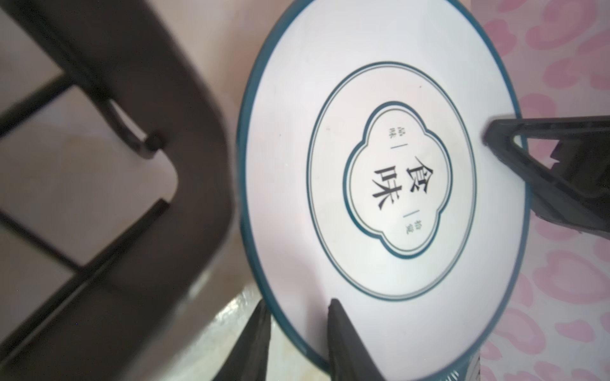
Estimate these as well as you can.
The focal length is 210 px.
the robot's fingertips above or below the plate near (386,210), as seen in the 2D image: Below.
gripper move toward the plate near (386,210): Right 2.0 in; up 0.8 in; forward 1.7 in.
